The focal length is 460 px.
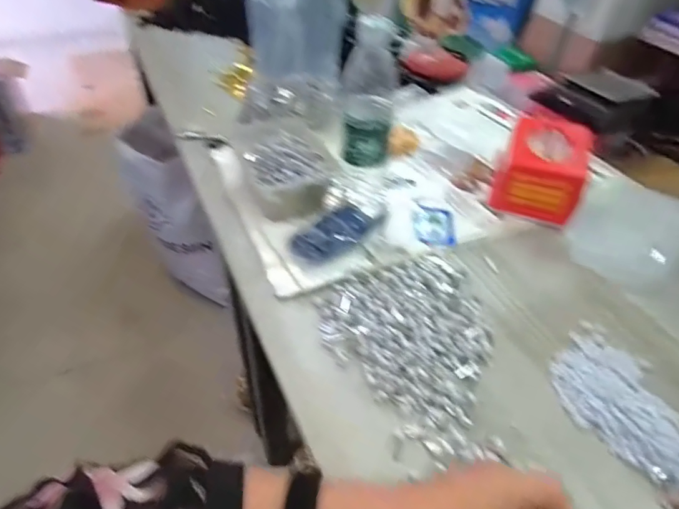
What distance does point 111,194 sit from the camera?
1191 millimetres

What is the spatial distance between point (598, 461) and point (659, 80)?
181.3cm

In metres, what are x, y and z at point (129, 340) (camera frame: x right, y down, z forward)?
(-0.635, 0.261, 1.356)

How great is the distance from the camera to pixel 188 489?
0.864 ft

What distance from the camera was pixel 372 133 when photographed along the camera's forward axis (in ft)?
1.83

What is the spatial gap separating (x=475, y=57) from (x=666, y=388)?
7.448ft

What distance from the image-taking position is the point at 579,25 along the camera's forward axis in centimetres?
184.8

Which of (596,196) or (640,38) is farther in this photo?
(640,38)

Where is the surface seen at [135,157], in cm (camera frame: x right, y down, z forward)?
(-47.9, -22.7, 105.2)

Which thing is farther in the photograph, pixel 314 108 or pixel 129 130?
pixel 129 130

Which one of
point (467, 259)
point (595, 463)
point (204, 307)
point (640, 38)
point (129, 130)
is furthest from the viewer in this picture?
point (640, 38)

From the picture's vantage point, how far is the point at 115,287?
1.28m

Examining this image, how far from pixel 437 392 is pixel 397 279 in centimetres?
13.9

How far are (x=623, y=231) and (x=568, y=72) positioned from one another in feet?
5.16

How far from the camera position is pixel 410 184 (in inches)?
25.56

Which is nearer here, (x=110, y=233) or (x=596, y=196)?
(x=596, y=196)

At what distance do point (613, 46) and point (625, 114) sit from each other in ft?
0.89

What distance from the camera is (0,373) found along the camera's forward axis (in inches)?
48.98

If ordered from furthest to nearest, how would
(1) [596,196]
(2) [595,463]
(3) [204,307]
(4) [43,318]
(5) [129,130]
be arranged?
(3) [204,307] > (4) [43,318] > (5) [129,130] > (1) [596,196] > (2) [595,463]

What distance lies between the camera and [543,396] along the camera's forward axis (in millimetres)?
446

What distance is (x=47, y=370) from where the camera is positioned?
48.83 inches

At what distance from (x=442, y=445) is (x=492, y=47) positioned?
231.7 cm

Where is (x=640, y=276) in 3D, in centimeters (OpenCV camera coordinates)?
(38.4, 2.8, 61.0)
